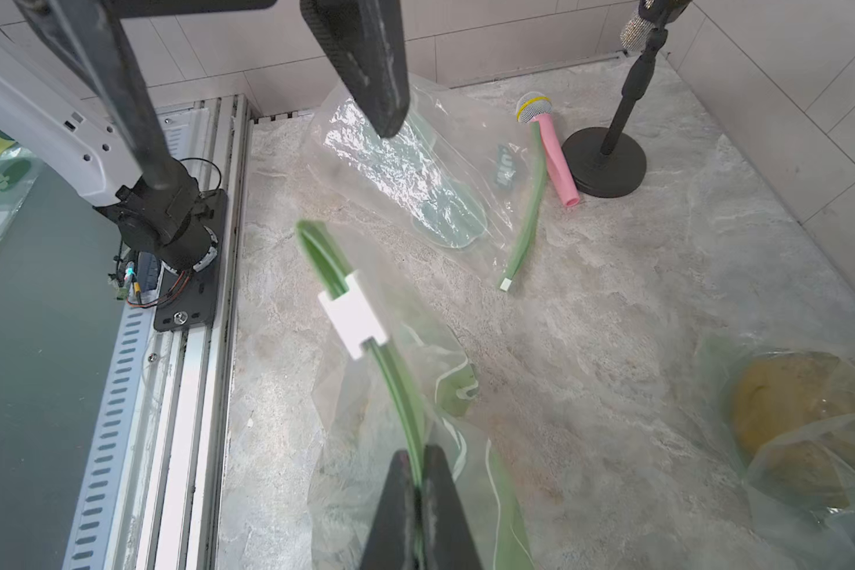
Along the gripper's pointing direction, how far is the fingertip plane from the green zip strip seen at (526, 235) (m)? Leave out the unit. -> 0.395
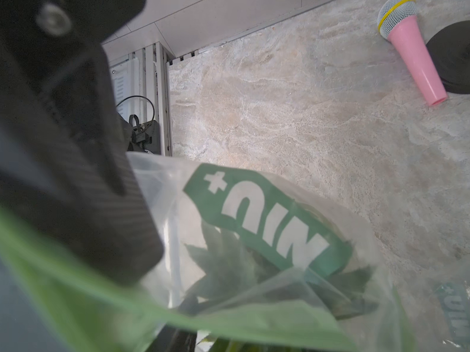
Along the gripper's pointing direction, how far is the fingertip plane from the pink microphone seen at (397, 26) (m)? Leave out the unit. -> 0.332
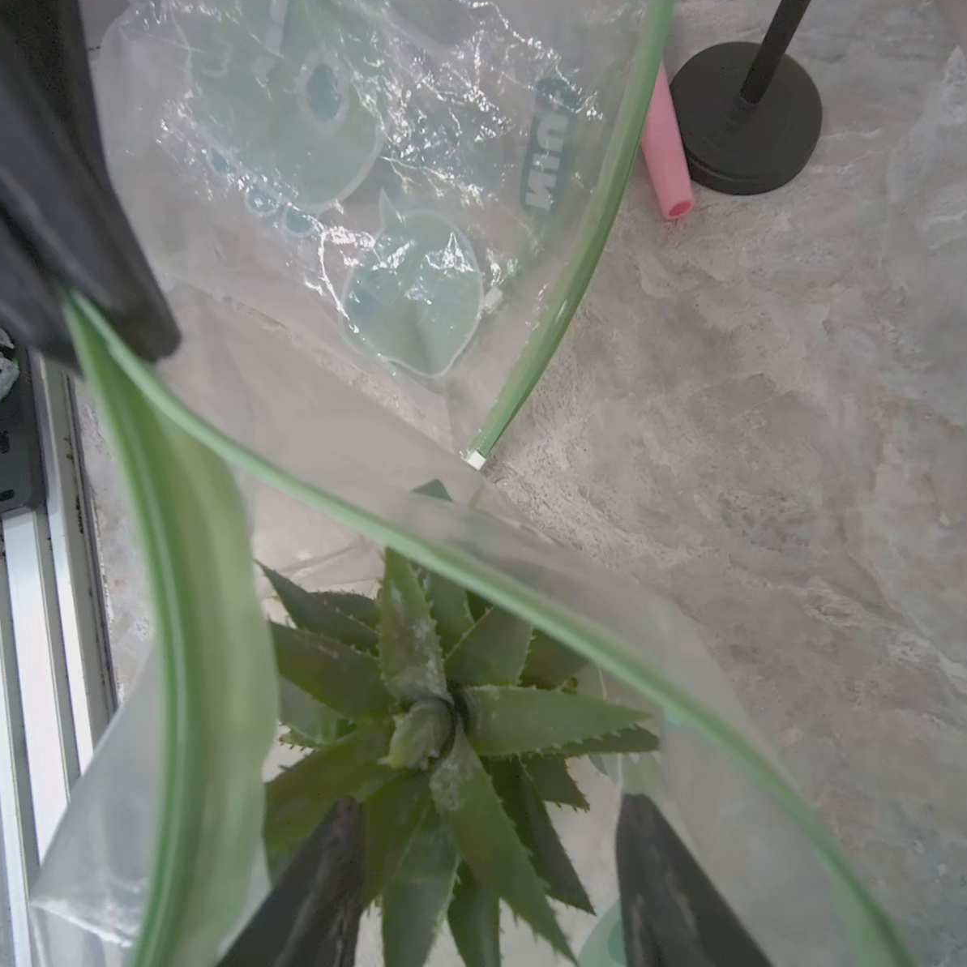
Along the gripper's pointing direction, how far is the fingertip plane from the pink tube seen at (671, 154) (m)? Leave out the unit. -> 0.392
